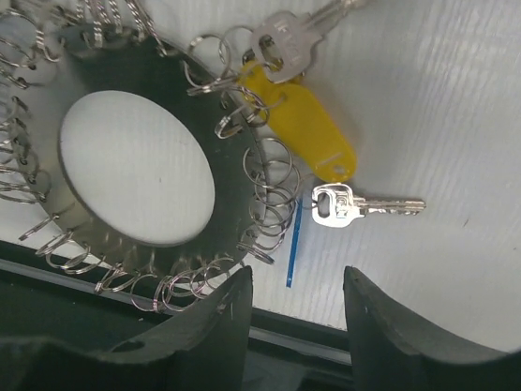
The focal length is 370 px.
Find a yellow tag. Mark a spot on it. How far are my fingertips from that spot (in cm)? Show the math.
Where the fingertips would meet: pixel (297, 273), depth ≈ 14.9 cm
Yellow tag: pixel (301, 121), depth ≈ 15.2 cm
Ahead = object depth - fingertip depth = 15.2 - 14.9 = 0.3 cm
Right of the fingertips ≈ 0.2 cm
Down from the fingertips ≈ -6.3 cm
Distance = sqrt(ahead^2 + right^2 + down^2) = sqrt(0.3^2 + 0.2^2 + (-6.3)^2) = 6.3 cm
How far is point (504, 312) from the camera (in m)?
0.19
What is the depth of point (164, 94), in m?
0.16
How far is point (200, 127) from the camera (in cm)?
16.8
